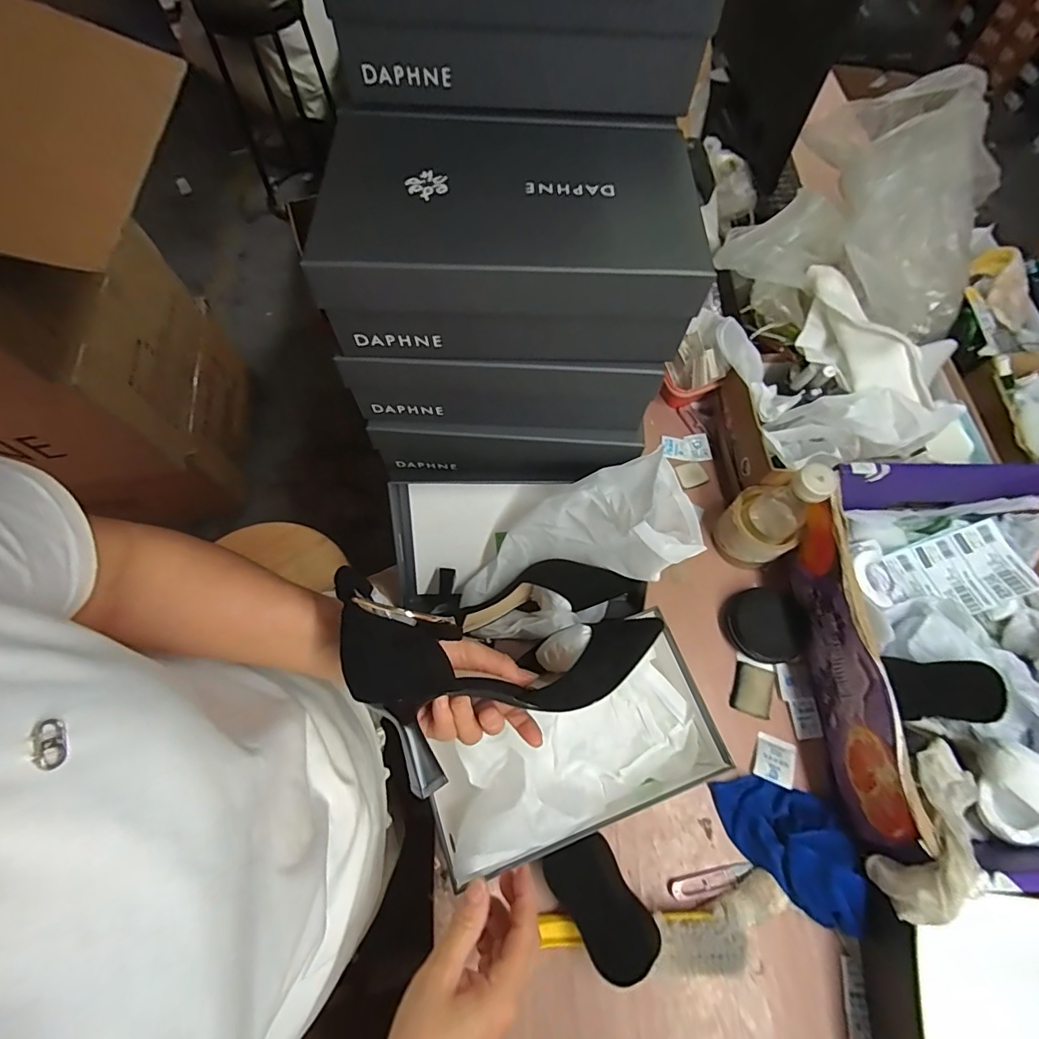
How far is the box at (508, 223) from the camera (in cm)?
42.6
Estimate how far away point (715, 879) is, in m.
0.526
